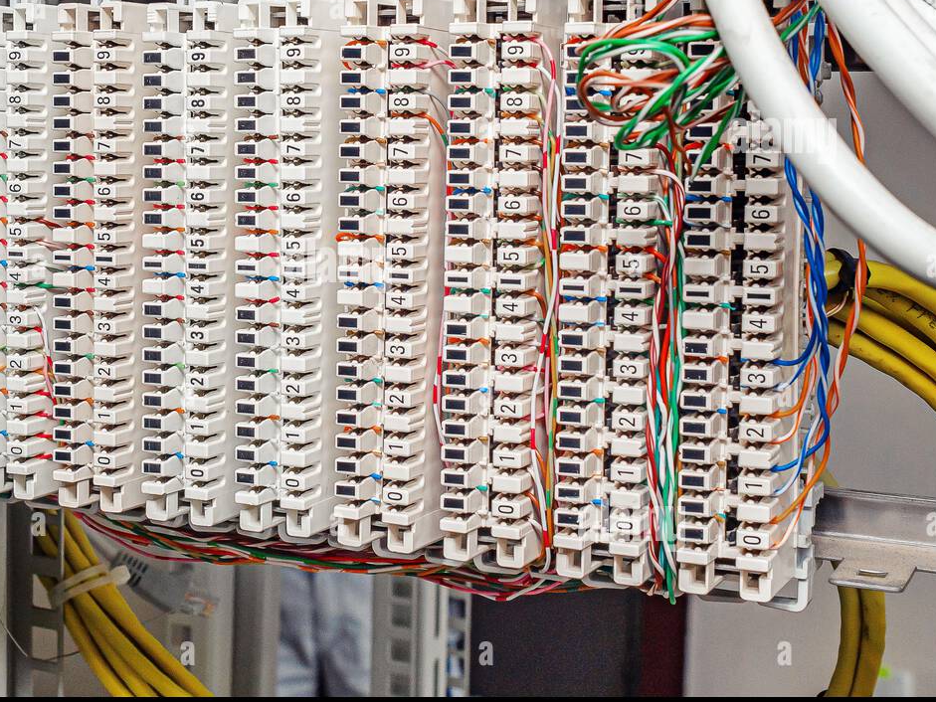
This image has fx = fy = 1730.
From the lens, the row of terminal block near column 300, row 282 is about 0.361 metres away.
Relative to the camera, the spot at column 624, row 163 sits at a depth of 0.340 metres.
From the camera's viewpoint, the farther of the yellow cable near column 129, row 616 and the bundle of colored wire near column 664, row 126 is the yellow cable.
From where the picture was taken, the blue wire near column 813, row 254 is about 0.336 metres away.
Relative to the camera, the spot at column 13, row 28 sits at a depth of 0.396 metres.
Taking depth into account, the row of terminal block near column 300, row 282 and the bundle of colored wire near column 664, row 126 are 0.083 metres apart.
